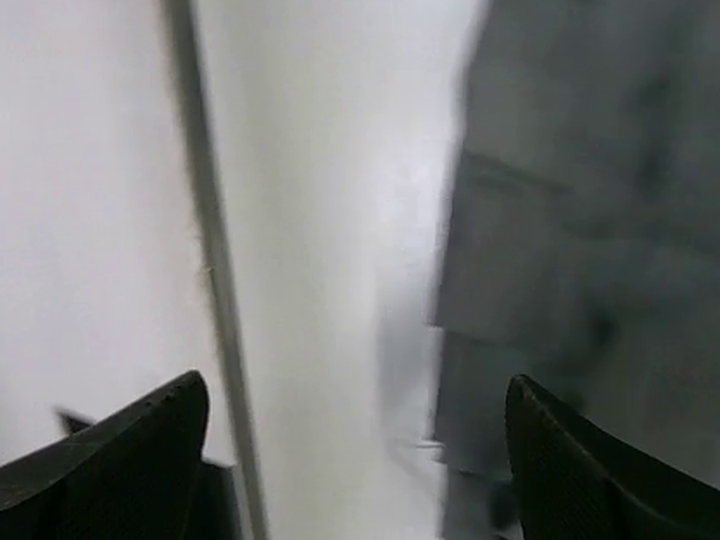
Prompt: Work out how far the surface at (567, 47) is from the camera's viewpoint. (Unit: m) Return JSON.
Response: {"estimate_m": 0.189}

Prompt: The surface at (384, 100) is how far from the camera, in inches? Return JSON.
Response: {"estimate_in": 9.3}

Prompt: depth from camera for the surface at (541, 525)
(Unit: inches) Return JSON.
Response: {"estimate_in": 4.4}

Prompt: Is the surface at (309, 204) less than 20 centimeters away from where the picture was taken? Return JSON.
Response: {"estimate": false}

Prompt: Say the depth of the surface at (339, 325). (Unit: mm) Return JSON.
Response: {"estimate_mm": 285}

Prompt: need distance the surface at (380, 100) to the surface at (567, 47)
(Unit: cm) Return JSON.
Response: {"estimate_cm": 7.0}

